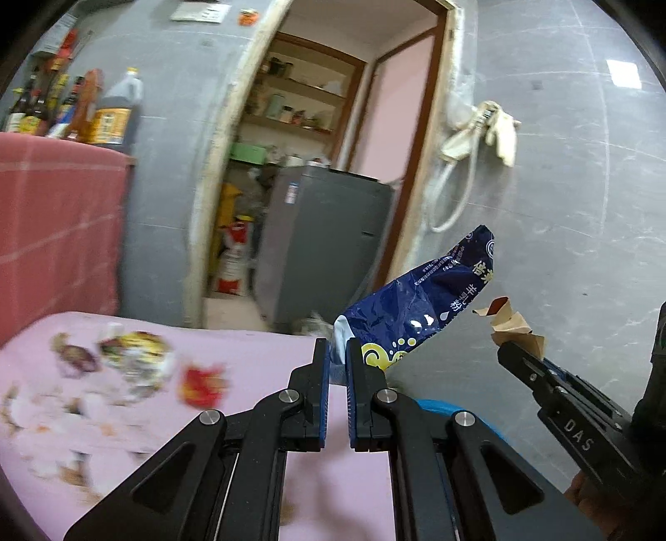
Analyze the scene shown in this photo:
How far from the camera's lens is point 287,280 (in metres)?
1.185

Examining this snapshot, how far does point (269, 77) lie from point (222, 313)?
70.03 inches

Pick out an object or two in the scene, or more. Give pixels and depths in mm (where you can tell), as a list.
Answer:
- brown paper (514,323): 147 mm
- red wrapper (204,385): 177 mm
- pink table (258,358): 285 mm
- dark blue foil packet (421,308): 147 mm
- grey wall (583,208)

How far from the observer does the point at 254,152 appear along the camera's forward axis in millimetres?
1568

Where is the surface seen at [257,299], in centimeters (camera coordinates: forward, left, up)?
(151.6, 47.5, -11.4)

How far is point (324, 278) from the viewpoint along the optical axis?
126.3 cm

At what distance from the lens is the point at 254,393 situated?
0.222 metres

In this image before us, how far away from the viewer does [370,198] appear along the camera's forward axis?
1225mm

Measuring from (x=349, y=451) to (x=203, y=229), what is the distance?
0.662 metres

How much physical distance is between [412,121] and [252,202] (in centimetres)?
112.8

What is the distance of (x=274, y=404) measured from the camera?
7.5 cm

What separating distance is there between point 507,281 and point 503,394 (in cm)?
35.7

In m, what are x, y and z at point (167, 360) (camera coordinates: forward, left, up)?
(0.223, 0.180, -0.086)

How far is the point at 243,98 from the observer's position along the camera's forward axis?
0.559 metres

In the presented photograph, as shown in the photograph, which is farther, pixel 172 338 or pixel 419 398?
pixel 419 398

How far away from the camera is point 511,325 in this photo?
147 millimetres

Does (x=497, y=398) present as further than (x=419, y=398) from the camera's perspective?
No
